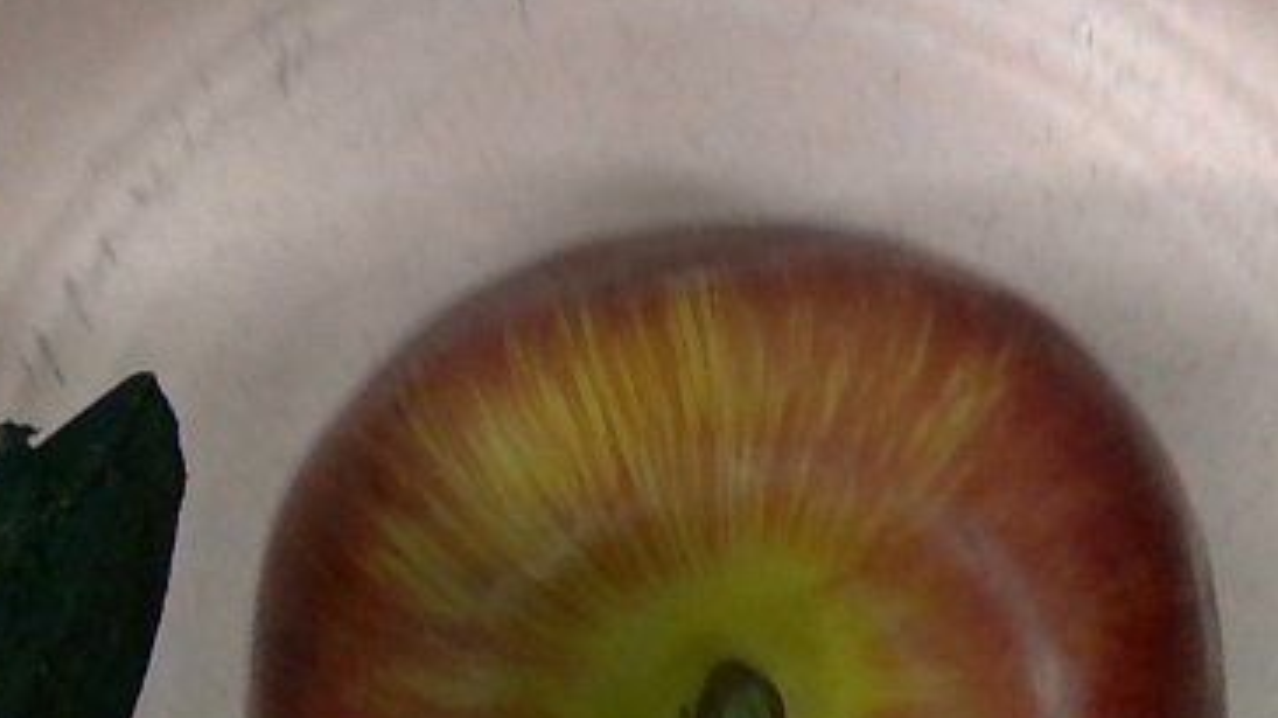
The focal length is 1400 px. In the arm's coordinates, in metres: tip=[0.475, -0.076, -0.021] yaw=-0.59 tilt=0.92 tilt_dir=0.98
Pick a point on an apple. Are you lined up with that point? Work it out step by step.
Apple: pixel (733, 625)
Going straight down, the gripper lands at: (759, 424)
Offset right in the picture ~ -0.003 m
Offset up in the picture ~ -0.014 m
Picture right, in the arm's axes = (cos(yaw), sin(yaw)) = (cos(-0.59), sin(-0.59)) = (0.831, -0.556)
Picture up, in the arm's axes = (-sin(yaw), cos(yaw)) = (0.556, 0.831)
Move = offset right * picture right + offset up * picture up = -0.003 * (0.831, -0.556) + (-0.014) * (0.556, 0.831) = (-0.010, -0.010) m
Target = tip + move = (0.475, -0.076) + (-0.010, -0.010) = (0.465, -0.086) m
Length of the move = sqrt((-0.010)**2 + (-0.010)**2) = 0.014 m
Lined up (within 0.02 m)? 0.014 < 0.02, so yes
